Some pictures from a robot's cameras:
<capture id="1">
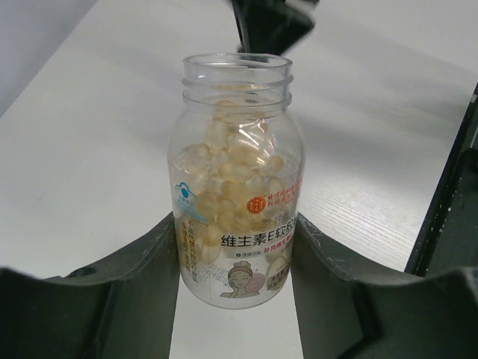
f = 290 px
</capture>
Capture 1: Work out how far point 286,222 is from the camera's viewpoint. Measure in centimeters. Along the camera's viewing axis, point 286,222 is 10.5 cm out.
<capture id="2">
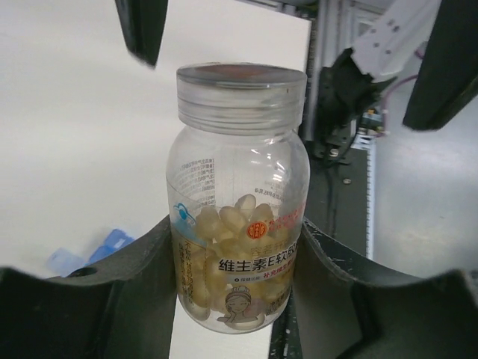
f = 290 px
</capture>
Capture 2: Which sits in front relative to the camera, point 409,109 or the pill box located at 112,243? In the comparison between point 409,109 and the pill box located at 112,243, the closer to the camera is point 409,109.
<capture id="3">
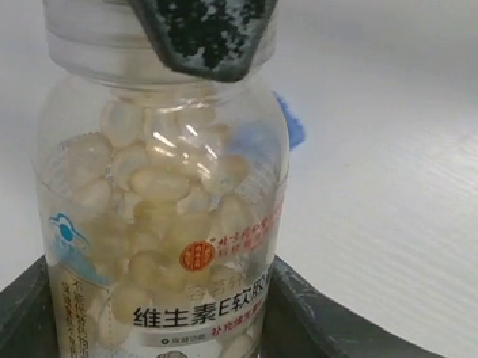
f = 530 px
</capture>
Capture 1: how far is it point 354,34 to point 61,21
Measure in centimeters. Point 354,34 and point 61,21 sit about 54.3 cm from each other.
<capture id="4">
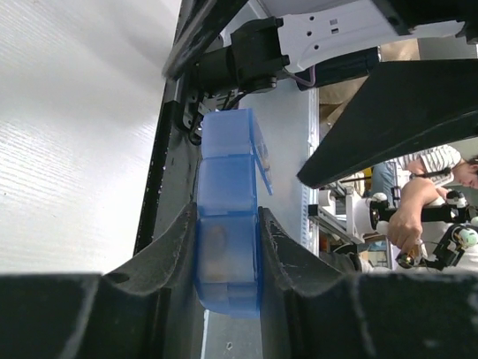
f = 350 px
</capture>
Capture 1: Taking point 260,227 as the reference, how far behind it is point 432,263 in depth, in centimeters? The range offset of point 432,263 beyond point 260,227 is 26.9 cm.
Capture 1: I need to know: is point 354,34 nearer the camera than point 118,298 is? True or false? false
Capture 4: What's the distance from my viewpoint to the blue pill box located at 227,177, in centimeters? The blue pill box located at 227,177 appears at a camera distance of 13.6 cm.
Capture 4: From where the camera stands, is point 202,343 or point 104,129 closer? Checking point 202,343 against point 104,129, the one with less depth is point 104,129.
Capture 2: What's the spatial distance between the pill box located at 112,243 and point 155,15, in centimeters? As the crow flies, the pill box located at 112,243 to point 155,15 is 36.9 cm.
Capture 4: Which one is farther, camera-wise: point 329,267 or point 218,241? As for point 329,267 and point 218,241, the farther away is point 218,241.
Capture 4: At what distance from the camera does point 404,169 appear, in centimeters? Measured from the camera, point 404,169 is 264.1 cm away.
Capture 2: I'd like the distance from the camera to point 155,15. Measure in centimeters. The distance between the lens and point 155,15 is 9.2 cm.
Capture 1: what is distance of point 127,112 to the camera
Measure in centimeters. Point 127,112 has a depth from the camera of 49.8 cm.
